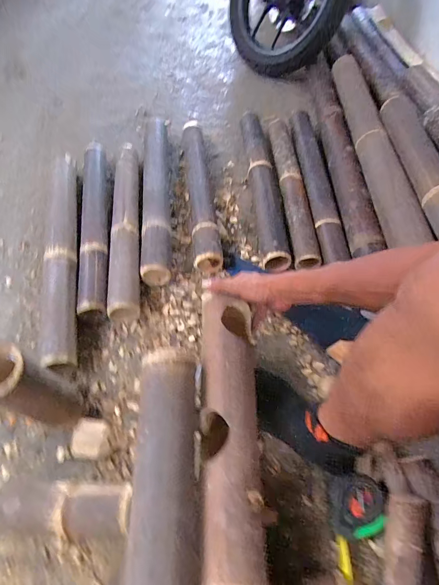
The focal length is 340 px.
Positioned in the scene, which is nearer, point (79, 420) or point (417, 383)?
point (417, 383)

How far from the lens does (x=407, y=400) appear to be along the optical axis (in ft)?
0.908

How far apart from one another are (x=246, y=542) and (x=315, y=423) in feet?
0.530

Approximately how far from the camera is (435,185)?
2.206 ft

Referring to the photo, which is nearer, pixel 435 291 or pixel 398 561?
pixel 435 291

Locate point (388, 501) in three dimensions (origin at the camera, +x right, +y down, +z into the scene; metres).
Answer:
(0.233, 0.288, 0.470)

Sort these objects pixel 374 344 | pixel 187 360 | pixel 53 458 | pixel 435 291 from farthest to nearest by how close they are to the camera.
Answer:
pixel 53 458, pixel 187 360, pixel 374 344, pixel 435 291

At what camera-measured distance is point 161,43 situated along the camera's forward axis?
1511 mm

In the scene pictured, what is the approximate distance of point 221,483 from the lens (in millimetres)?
420

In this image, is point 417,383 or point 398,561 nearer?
point 417,383

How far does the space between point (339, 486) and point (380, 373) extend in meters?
0.297

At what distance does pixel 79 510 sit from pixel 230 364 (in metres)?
0.277

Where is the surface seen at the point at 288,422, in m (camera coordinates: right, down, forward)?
(0.116, 0.217, 0.572)

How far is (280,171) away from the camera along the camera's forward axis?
89.2 centimetres

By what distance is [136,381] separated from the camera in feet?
2.001

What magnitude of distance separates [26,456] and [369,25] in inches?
59.01

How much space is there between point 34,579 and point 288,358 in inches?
19.52

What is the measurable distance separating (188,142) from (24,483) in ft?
2.933

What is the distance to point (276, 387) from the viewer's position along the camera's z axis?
603 mm

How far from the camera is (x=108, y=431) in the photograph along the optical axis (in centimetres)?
55.6

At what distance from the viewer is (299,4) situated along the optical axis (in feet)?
3.807

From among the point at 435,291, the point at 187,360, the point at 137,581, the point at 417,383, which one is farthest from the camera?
the point at 187,360

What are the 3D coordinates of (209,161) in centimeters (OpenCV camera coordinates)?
(-2.8, -37.4, 97.6)
